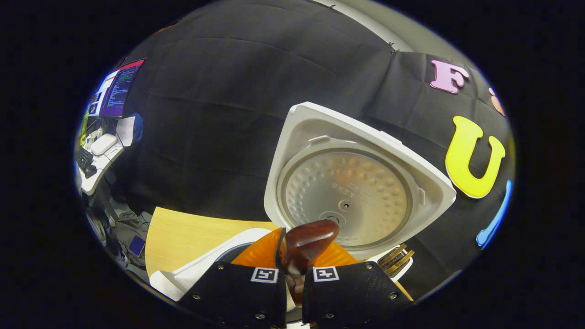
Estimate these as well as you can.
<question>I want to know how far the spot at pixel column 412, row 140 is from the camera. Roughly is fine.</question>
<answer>Approximately 47 centimeters.</answer>
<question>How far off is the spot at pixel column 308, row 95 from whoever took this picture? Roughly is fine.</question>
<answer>The depth is 66 centimeters.</answer>
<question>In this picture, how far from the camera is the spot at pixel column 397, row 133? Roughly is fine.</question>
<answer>It's 52 centimeters away.</answer>
